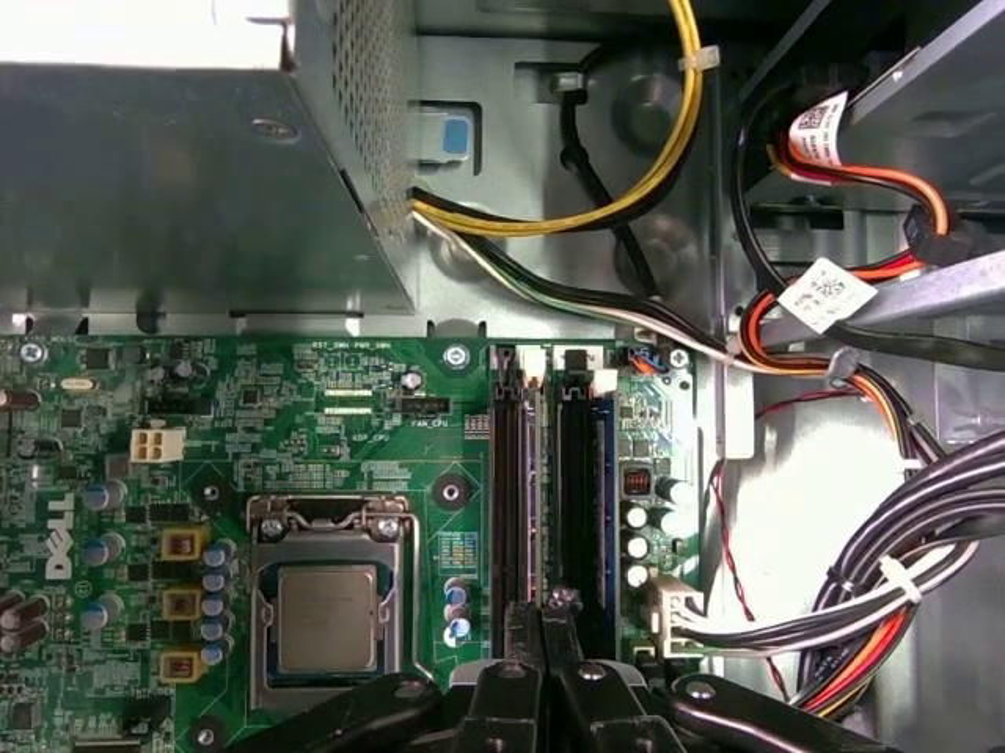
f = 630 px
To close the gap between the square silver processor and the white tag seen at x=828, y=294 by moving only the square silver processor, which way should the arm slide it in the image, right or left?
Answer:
Right
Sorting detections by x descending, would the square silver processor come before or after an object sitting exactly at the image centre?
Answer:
After
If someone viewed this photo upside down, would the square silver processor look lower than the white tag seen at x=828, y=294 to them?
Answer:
No
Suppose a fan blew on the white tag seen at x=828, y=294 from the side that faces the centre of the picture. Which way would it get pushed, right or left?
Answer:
Right
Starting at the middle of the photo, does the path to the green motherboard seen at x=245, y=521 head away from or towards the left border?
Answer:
Towards
